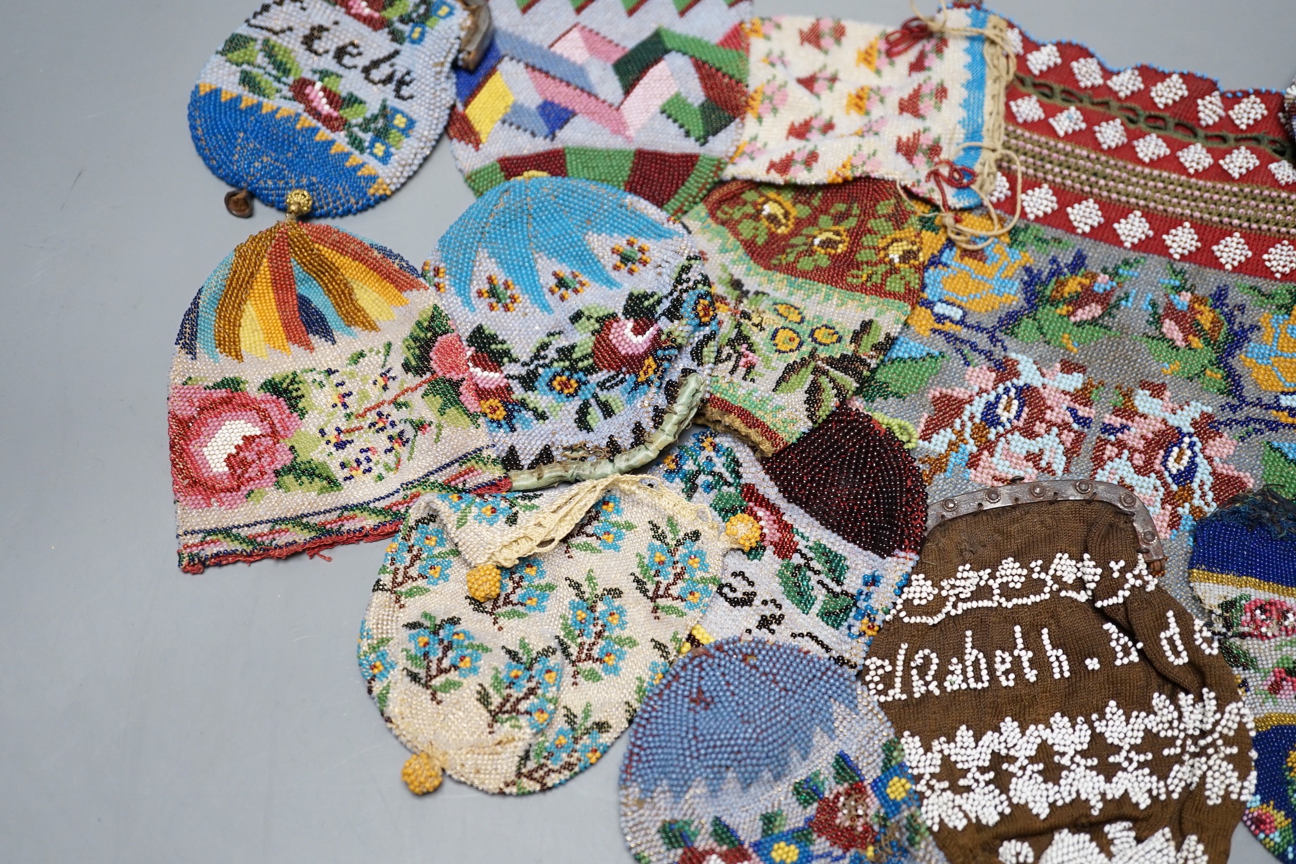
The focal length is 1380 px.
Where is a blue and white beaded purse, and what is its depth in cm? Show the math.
Position in the image: (577, 325)
Endpoints: (522, 178), (628, 470)
Apparent size = √((628 - 522)² + (470 - 178)²) = 311 px
Physical size ≈ 12.0 cm
Distance from the camera = focal length × physical size / apparent size = 1380 × 12.0 / 311 = 53.2 cm
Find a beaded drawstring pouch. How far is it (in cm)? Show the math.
Position in the image: (315, 399)
Endpoints: (242, 559), (382, 249)
Apparent size = √((382 - 242)² + (559 - 249)²) = 340 px
Physical size ≈ 13.0 cm
Distance from the camera = focal length × physical size / apparent size = 1380 × 13.0 / 340 = 52.8 cm
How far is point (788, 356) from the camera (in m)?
0.54
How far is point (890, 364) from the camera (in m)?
0.54
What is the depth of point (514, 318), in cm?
53.4
